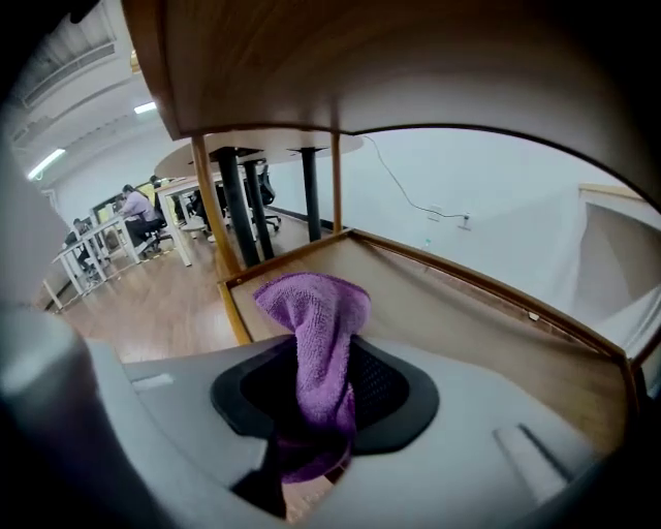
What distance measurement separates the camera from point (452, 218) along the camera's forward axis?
778 millimetres

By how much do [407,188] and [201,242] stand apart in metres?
2.34

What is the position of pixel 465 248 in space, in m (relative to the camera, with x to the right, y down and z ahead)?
(0.812, -0.087, 0.777)

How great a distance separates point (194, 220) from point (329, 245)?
6.793 ft

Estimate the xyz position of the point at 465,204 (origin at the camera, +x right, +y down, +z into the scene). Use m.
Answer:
(0.752, -0.331, 0.690)

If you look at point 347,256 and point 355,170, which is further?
point 355,170

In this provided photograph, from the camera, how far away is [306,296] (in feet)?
0.29

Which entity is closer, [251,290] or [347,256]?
[251,290]

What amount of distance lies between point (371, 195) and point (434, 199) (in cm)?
48.6

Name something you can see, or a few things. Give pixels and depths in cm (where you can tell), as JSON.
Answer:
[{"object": "curved wooden shelf", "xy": [466, 320]}, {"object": "fuzzy purple cloth", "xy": [316, 320], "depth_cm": 8.6}]

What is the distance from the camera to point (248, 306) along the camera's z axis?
182mm

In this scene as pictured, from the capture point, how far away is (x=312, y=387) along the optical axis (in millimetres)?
80

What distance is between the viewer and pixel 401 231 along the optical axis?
1091mm

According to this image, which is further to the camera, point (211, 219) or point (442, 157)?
point (442, 157)

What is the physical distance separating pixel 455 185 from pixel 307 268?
970 mm

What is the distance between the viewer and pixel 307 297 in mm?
88

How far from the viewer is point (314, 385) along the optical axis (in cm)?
8.0

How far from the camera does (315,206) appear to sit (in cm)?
83.9
